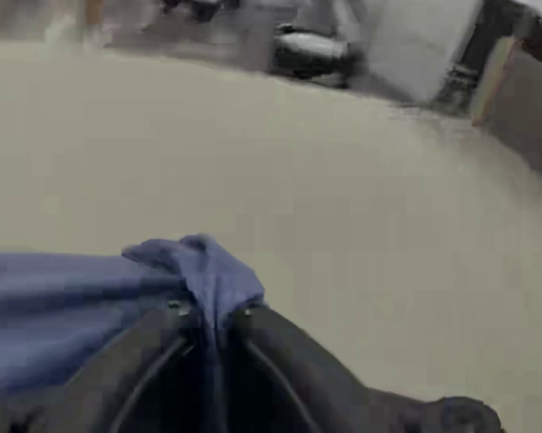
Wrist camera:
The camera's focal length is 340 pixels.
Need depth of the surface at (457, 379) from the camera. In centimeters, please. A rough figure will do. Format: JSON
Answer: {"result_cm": 32}
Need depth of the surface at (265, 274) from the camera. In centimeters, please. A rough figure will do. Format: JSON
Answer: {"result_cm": 36}
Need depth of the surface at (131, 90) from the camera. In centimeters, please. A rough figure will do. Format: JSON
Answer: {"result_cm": 59}
